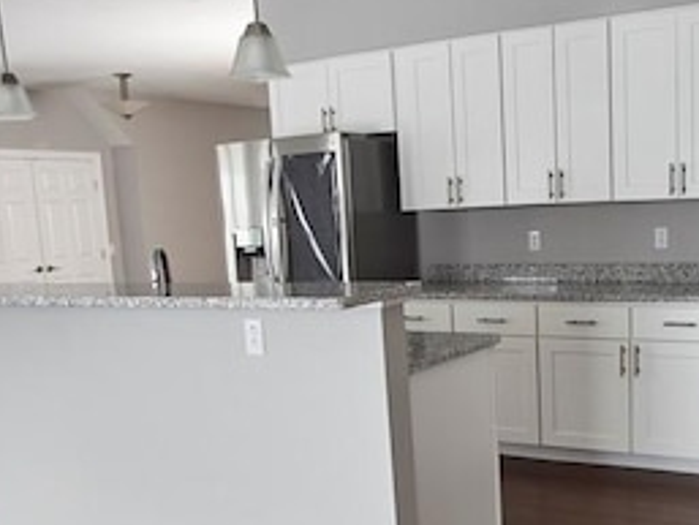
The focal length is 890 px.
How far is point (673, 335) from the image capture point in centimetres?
394

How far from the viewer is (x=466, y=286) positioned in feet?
16.7

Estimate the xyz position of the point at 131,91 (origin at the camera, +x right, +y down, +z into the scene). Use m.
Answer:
(-2.03, -1.60, 9.38)

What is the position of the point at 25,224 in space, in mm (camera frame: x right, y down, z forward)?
(-2869, -288, 8784)

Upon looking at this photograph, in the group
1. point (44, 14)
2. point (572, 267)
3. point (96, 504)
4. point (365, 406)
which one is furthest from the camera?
point (44, 14)

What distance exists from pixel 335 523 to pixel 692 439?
6.89 ft

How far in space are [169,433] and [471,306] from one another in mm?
2002

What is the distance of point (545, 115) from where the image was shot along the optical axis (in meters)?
4.53

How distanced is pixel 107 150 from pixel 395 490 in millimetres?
7674

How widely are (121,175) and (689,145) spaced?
677 cm

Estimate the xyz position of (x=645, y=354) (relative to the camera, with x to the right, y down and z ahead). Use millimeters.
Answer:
(1398, 429, 4025)

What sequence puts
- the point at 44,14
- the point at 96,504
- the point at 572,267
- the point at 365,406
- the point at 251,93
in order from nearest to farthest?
the point at 365,406 < the point at 96,504 < the point at 572,267 < the point at 44,14 < the point at 251,93

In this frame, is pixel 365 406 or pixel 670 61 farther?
pixel 670 61

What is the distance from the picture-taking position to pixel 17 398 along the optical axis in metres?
3.51

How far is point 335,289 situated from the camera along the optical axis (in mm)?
2680

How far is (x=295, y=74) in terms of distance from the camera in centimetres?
546

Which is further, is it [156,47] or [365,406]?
[156,47]

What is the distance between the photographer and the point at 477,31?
4.85 m

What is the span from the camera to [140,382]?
3.08 metres

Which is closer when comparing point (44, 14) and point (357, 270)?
point (357, 270)

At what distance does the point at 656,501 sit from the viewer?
3.68 meters

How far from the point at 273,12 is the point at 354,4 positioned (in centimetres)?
60

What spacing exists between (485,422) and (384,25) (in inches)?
114
